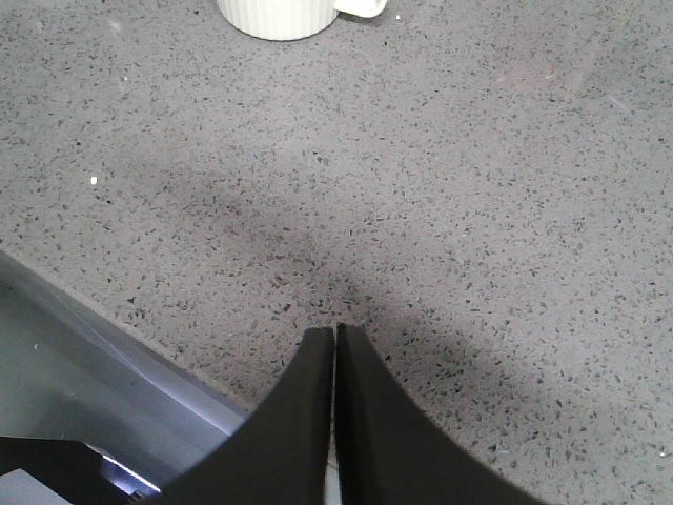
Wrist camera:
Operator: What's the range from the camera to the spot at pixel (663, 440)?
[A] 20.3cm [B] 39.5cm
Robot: A
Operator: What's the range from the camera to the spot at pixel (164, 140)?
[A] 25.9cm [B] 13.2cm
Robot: A
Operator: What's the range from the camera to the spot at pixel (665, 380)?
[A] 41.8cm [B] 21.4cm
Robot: B
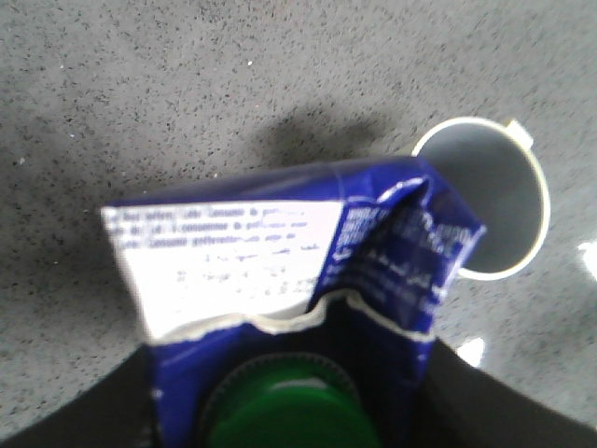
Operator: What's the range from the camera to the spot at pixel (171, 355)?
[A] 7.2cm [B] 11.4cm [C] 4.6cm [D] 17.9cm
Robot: A
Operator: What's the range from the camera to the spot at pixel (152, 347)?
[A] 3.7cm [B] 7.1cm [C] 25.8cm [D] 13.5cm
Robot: B
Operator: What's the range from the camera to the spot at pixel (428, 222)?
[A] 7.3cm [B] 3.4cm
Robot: A
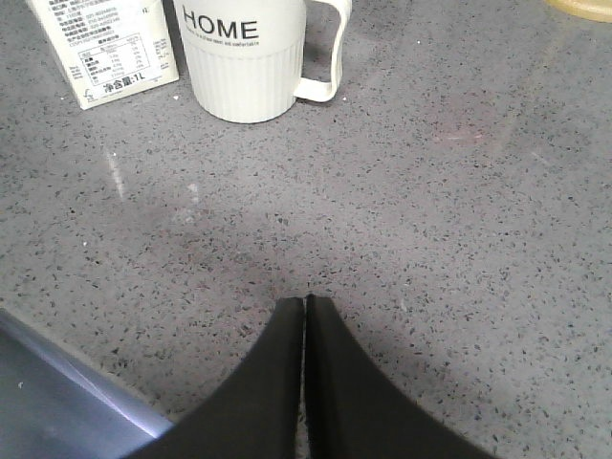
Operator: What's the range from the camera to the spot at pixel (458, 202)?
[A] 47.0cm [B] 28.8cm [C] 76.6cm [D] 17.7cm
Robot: B
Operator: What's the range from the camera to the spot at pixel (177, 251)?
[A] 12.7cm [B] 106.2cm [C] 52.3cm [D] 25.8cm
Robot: D
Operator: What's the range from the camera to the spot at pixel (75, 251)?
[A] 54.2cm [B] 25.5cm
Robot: B
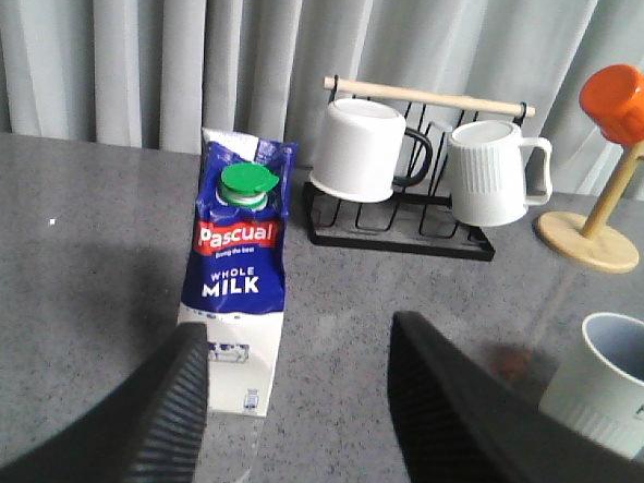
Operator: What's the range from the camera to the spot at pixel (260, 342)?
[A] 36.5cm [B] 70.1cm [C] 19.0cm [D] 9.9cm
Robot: A
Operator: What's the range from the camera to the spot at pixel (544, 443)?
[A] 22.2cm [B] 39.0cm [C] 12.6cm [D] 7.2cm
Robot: D
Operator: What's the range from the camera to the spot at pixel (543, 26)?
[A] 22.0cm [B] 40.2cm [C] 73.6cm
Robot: C
